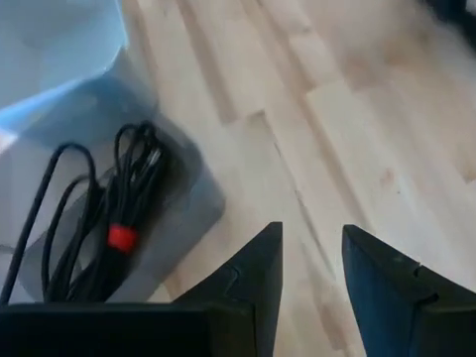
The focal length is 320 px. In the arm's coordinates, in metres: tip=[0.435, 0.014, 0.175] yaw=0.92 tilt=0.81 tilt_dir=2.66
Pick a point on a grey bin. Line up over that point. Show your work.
Grey bin: pixel (178, 214)
Going straight down, the gripper lands at: (333, 293)
Gap right in the image ≈ -0.133 m
Gap up in the image ≈ 0.069 m
Image right, in the arm's axes = (cos(yaw), sin(yaw)) = (cos(0.92), sin(0.92)) = (0.606, 0.796)
Image up, in the arm's axes = (-sin(yaw), cos(yaw)) = (-0.796, 0.606)
Move = gap right × image right + gap up × image up = -0.133 × (0.606, 0.796) + 0.069 × (-0.796, 0.606) = (-0.136, -0.064) m
Target = tip + move = (0.435, 0.014) + (-0.136, -0.064) = (0.299, -0.050) m
Length of the move = √((-0.136)² + (-0.064)²) = 0.150 m
Lined up already (within 0.02 m)? 0.150 ≥ 0.02, so no
